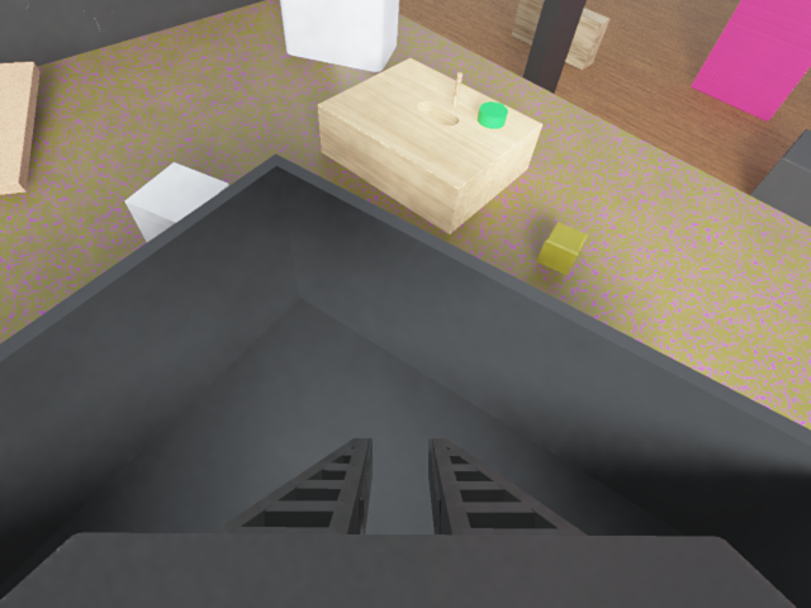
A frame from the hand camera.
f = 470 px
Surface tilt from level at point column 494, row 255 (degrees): 0
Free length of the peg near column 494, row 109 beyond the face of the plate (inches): 0.5
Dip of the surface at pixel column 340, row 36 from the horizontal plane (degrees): 90
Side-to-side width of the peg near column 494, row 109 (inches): 1.1
